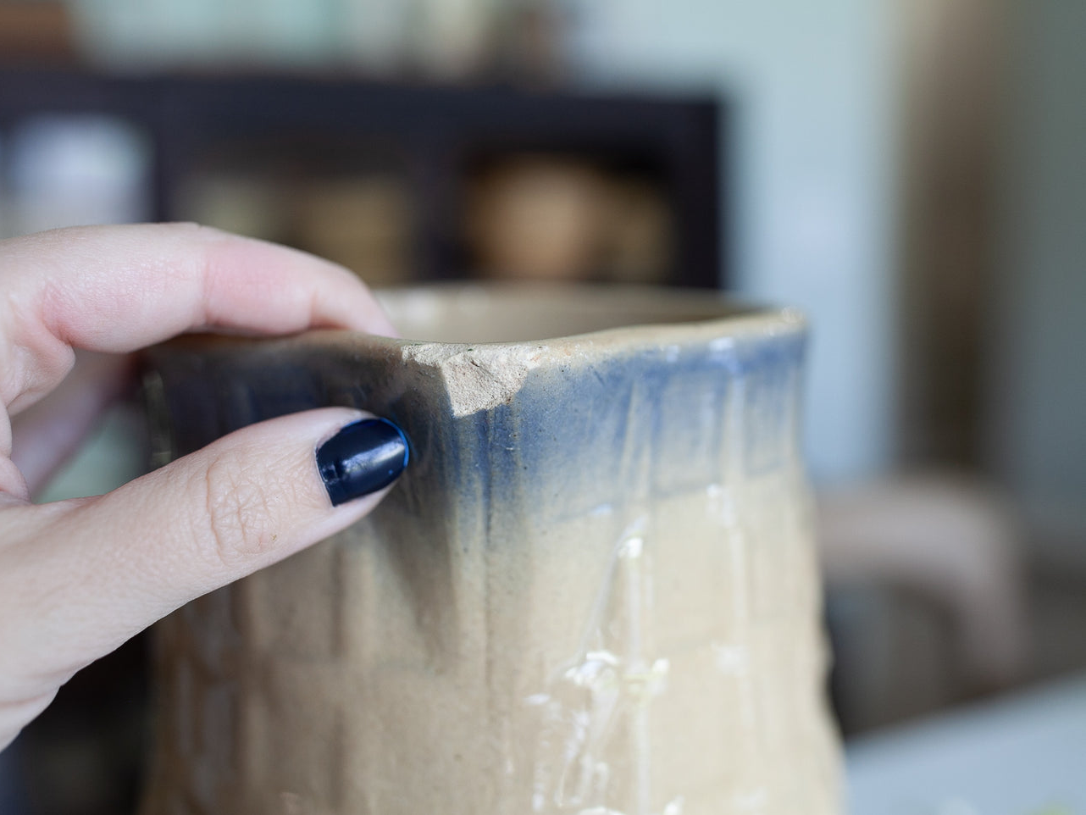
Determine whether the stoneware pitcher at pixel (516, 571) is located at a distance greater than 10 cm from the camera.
Yes
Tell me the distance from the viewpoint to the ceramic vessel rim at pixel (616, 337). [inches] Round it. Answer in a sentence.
In this image, the depth of the ceramic vessel rim at pixel (616, 337) is roughly 9 in.
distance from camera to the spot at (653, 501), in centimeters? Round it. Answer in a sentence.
Looking through the camera, the spot at (653, 501) is about 25 cm away.
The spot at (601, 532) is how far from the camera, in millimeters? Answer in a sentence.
The estimated depth of the spot at (601, 532) from the camera is 245 mm.
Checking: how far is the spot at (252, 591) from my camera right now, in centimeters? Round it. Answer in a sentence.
The range from the camera to the spot at (252, 591) is 26 cm.
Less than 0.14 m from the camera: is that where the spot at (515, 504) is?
No
